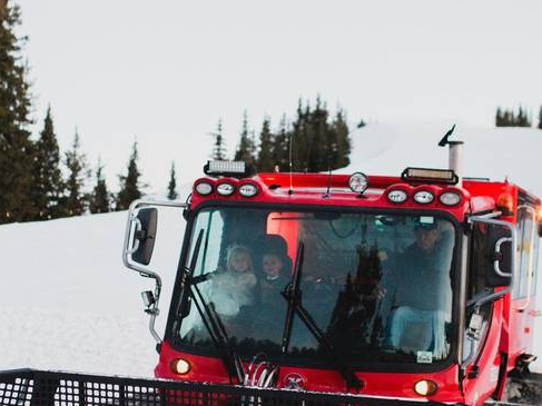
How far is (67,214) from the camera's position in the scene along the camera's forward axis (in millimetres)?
72535

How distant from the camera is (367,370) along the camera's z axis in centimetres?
558

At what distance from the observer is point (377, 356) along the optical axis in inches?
221

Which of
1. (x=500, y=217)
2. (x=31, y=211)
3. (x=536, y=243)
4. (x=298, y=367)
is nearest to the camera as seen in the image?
(x=298, y=367)

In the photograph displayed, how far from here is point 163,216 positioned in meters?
35.2

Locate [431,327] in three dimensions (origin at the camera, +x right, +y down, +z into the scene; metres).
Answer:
(0.92, 0.72, 5.67)

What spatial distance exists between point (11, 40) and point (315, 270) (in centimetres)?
4327

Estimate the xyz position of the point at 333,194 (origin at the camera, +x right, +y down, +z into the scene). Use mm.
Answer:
(392, -56, 6158)

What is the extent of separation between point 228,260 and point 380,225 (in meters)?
0.94

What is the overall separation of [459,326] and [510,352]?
7.42 ft

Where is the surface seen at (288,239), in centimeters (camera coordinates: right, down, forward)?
(11, 22, 590)

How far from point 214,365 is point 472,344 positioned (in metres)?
1.56

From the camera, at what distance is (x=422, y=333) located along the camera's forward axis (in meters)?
5.67

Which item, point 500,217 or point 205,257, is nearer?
point 205,257

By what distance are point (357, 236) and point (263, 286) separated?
2.11 ft

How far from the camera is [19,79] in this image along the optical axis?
1866 inches

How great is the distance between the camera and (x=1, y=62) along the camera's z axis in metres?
45.4

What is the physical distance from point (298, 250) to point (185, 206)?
86 cm

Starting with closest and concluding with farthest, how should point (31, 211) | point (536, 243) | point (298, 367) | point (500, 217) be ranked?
point (298, 367), point (500, 217), point (536, 243), point (31, 211)

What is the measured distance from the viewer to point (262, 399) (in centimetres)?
502

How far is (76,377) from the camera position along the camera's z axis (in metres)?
5.09

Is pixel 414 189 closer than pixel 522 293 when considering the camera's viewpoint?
Yes

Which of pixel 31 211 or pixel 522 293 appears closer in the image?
pixel 522 293
